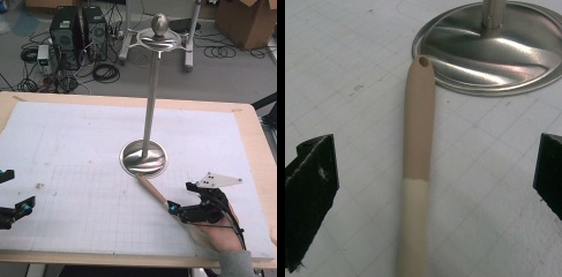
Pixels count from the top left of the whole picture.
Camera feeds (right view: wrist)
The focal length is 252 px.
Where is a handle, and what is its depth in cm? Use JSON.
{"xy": [419, 133], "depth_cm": 17.0}
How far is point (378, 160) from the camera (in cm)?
17.5
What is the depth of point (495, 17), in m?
0.211
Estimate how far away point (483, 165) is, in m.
0.159
